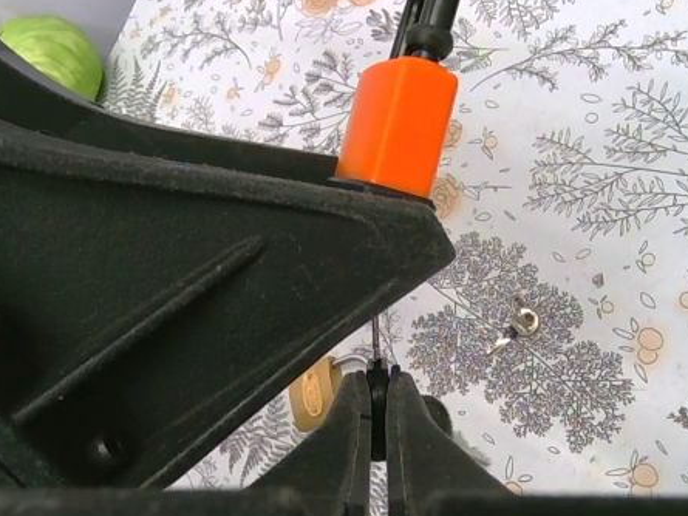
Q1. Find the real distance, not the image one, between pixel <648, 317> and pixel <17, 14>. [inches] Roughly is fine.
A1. Roughly 24 inches.

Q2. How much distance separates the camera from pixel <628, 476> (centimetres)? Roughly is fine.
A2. Roughly 25 centimetres.

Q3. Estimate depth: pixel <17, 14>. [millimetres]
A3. Roughly 601 millimetres.

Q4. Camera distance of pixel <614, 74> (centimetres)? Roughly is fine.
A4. Roughly 31 centimetres.

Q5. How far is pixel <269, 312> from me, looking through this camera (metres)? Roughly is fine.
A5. Roughly 0.11 metres.

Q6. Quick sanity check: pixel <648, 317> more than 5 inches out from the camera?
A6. Yes.

